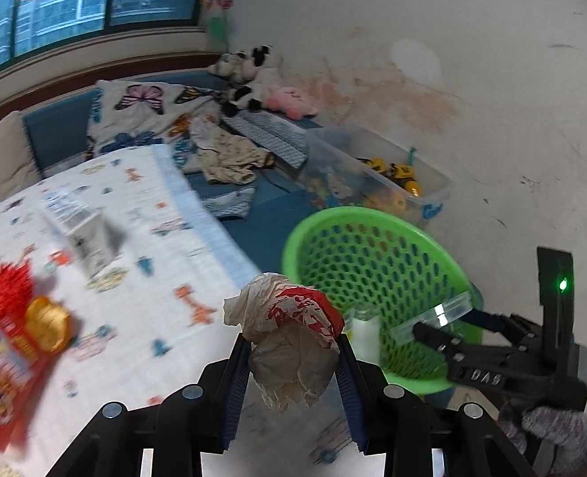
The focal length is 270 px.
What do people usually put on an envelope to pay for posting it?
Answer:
A postage stamp
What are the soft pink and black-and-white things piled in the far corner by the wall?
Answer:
Stuffed toys
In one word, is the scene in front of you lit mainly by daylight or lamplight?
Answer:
Daylight
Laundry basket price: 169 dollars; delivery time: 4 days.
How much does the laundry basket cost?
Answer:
169 dollars
What's the camera depth reading for the crumpled white-and-red paper wrapper at pixel x=291, y=339, in cm?
Answer:
10.2 cm.
Measure how far the white carton at pixel x=81, y=228 and the spot at pixel x=442, y=315 are from each other. Report lengths in cm.
Answer:
34.9 cm.
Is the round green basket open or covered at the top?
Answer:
Open
